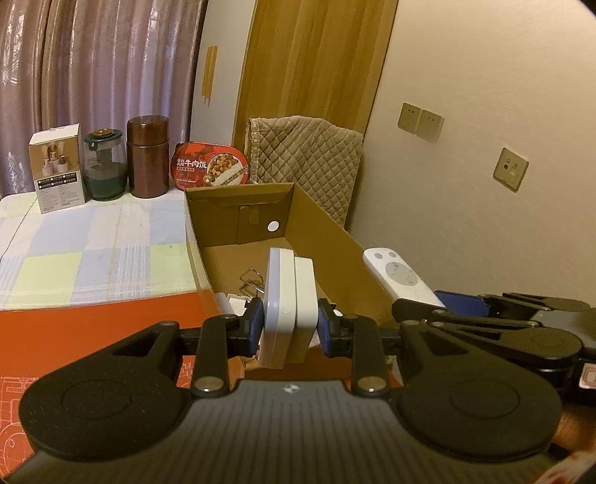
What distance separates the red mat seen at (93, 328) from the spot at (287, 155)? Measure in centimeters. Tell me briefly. The distance is about 68.7 cm.
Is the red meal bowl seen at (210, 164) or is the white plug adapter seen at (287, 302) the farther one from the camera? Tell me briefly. It's the red meal bowl.
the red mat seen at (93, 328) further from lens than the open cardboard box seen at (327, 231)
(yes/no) no
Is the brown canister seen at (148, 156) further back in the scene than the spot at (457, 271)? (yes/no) no
